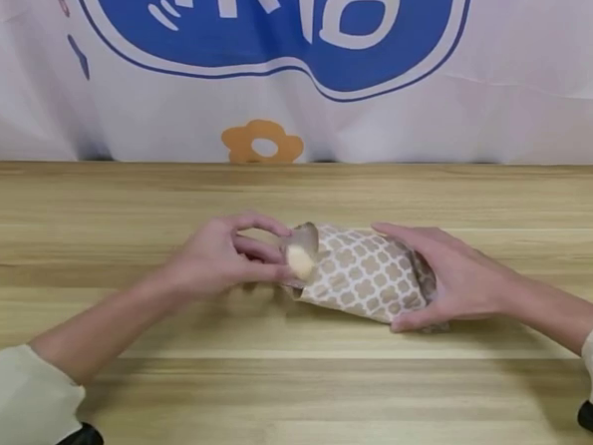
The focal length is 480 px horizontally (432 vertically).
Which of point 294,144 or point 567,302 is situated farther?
point 294,144

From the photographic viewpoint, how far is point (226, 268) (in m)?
0.410

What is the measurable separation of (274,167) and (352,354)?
29.5 cm

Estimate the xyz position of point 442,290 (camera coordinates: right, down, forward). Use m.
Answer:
(0.136, 0.070, 0.440)

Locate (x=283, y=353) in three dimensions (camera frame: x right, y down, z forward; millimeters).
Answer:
(-11, 134, 454)

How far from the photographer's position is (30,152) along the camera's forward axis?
0.634 meters

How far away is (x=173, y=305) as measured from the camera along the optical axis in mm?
393

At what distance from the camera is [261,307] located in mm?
489

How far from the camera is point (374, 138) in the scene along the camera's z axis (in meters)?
0.618

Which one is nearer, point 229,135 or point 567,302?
point 567,302

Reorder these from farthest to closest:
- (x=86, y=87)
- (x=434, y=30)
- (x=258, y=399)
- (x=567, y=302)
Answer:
(x=86, y=87)
(x=434, y=30)
(x=258, y=399)
(x=567, y=302)

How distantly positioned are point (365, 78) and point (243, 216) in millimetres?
222

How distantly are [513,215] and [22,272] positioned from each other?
0.558m

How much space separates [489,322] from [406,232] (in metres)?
0.126

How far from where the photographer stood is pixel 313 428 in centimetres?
40.9

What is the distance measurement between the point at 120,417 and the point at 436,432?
0.263 metres

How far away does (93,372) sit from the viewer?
0.371 m

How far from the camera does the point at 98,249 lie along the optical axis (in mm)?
554

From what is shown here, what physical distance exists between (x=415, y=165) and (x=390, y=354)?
0.979 feet

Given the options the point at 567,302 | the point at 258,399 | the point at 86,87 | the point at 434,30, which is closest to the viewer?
the point at 567,302

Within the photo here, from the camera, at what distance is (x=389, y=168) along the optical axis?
0.637 meters

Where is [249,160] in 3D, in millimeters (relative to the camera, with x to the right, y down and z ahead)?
(-62, -93, 643)
